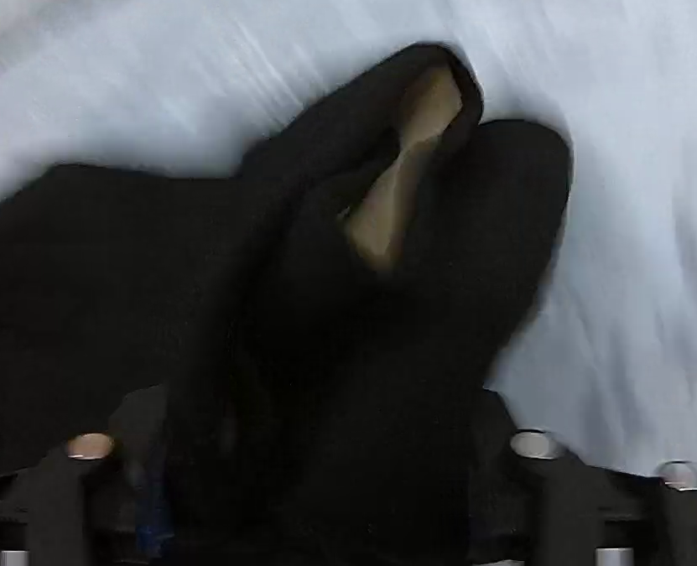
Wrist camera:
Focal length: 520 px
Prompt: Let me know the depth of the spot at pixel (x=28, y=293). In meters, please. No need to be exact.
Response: about 0.18 meters

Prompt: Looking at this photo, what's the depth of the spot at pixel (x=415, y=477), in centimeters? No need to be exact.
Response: about 10 centimeters

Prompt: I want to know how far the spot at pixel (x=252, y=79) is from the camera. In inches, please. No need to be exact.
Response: about 12 inches

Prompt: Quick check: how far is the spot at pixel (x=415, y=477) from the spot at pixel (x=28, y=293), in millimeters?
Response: about 171 millimeters

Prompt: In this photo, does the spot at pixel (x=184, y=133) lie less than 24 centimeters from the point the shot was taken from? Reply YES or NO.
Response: NO

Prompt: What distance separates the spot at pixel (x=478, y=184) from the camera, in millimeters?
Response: about 138 millimeters

